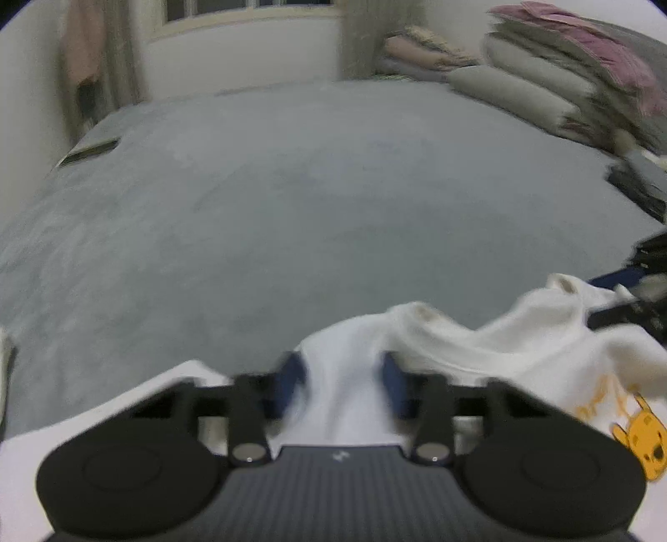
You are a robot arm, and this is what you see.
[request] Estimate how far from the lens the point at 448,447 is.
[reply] Around 6.3 cm.
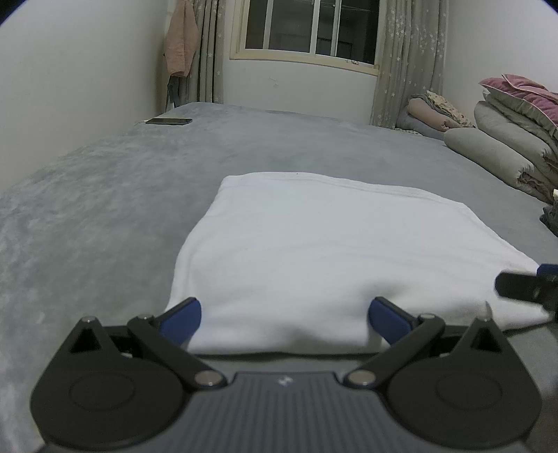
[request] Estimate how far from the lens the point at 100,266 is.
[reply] Around 17.0 cm.
